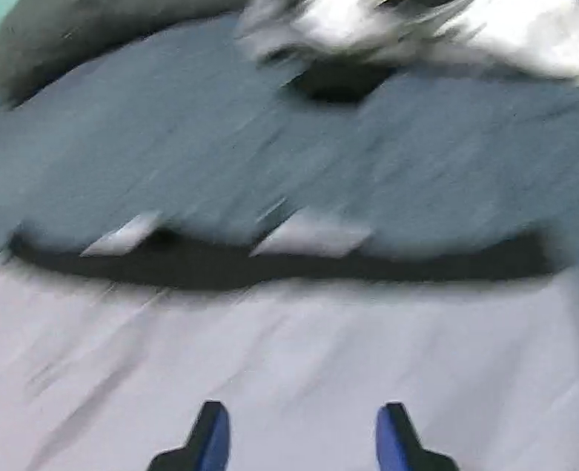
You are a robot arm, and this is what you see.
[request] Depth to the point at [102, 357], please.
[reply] ~10.7 in
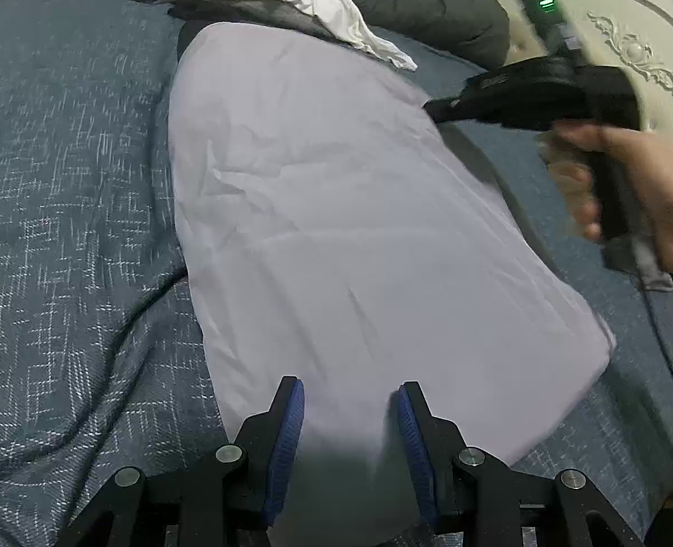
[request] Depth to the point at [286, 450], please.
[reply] ~3.2 in
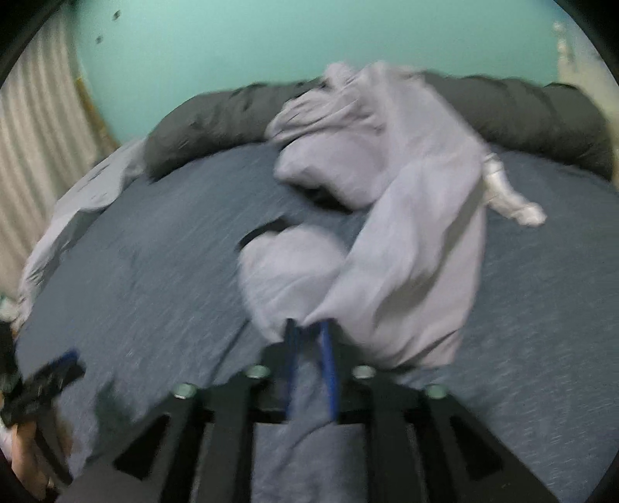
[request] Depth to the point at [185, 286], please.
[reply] ~12.9 in
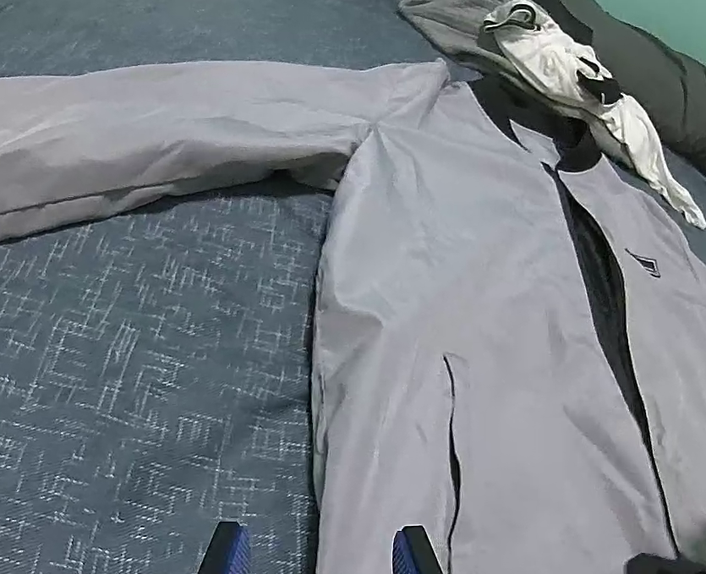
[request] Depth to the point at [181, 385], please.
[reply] ~8.2 in
